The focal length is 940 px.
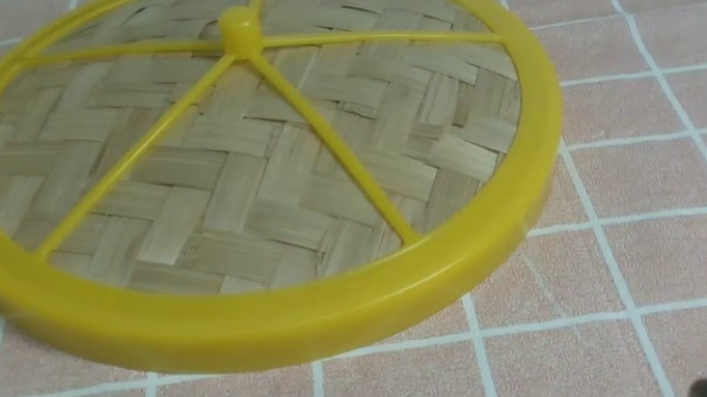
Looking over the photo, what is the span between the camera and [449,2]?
383 millimetres

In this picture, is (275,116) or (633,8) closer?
(275,116)

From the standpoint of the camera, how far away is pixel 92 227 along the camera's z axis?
302mm

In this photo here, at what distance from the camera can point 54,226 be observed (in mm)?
304

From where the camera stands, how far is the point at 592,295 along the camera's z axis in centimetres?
29.3

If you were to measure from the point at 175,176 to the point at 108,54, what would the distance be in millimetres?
82

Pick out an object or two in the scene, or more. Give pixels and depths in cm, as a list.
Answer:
- lid [247,153]: 31.9 cm

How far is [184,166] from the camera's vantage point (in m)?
0.317

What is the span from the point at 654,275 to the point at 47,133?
0.704 feet

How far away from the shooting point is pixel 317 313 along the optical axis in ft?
0.897

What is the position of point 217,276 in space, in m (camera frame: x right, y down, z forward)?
(-0.041, 0.024, 0.285)

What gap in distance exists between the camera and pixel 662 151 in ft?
1.117

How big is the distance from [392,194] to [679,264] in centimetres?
9.5

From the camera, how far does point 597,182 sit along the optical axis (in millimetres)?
332

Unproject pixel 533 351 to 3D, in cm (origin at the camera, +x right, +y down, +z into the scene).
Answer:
(5.4, 4.6, 28.0)

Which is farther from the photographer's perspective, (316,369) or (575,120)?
(575,120)
